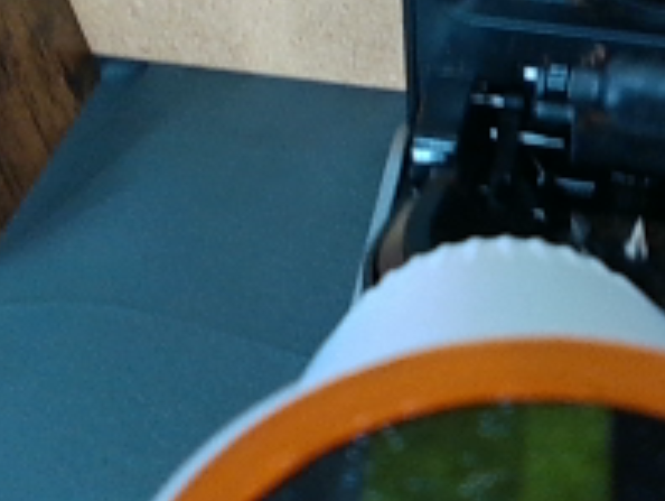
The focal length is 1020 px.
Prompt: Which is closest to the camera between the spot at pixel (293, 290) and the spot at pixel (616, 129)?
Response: Comparing the spot at pixel (293, 290) and the spot at pixel (616, 129), the smaller distance from the camera belongs to the spot at pixel (616, 129).

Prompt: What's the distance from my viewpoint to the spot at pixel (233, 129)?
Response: The spot at pixel (233, 129) sits 63.9 cm from the camera.

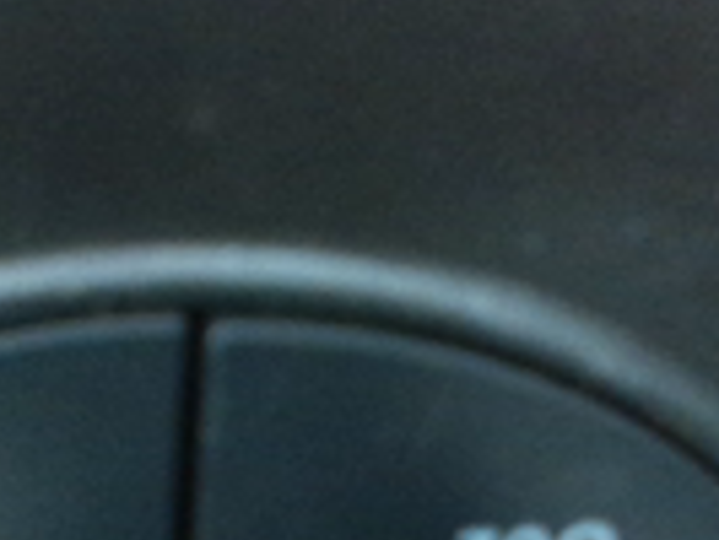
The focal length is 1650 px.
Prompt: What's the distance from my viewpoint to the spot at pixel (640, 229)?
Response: The spot at pixel (640, 229) sits 5.8 cm from the camera.

